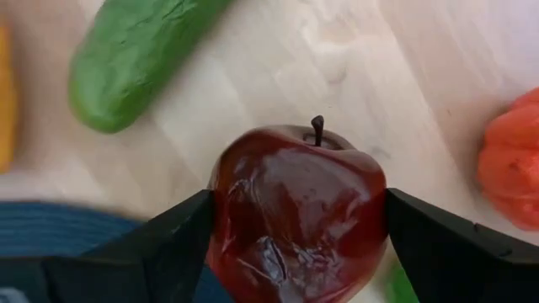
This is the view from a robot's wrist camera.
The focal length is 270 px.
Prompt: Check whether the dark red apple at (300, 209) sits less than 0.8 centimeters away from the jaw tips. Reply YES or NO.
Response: NO.

